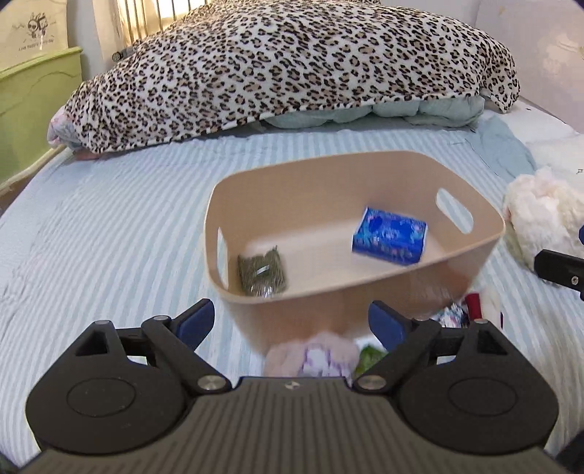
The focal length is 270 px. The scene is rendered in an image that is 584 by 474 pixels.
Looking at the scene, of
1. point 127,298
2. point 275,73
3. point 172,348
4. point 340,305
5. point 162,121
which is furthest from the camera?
point 162,121

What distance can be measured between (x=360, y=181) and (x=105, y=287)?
1.314ft

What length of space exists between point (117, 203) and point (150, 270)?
245 mm

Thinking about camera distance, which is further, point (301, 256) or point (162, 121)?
point (162, 121)

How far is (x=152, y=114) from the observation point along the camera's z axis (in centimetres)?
62.1

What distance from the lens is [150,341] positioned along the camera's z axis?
0.255 ft

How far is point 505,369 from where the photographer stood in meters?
0.052

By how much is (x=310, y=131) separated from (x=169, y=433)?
0.703 metres

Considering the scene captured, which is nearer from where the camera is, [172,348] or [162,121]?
[172,348]

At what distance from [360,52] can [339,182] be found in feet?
1.376

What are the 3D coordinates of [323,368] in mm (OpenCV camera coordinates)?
(23, 99, 188)

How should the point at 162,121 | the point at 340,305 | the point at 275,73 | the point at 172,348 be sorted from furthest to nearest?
1. the point at 162,121
2. the point at 275,73
3. the point at 340,305
4. the point at 172,348

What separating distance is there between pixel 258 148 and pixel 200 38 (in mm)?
385

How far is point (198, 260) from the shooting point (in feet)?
1.190

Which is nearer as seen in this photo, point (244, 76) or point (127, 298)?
point (127, 298)

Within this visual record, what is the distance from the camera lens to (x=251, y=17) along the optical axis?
53.9 centimetres

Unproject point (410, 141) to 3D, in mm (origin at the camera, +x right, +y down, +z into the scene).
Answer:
(289, -236, 601)

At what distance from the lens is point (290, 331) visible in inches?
8.54

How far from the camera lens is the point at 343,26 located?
0.521 m

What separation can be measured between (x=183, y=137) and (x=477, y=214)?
697 mm

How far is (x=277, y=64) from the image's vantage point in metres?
0.552

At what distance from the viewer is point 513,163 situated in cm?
50.6

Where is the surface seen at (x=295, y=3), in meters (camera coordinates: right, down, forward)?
(0.006, -0.667, 0.565)
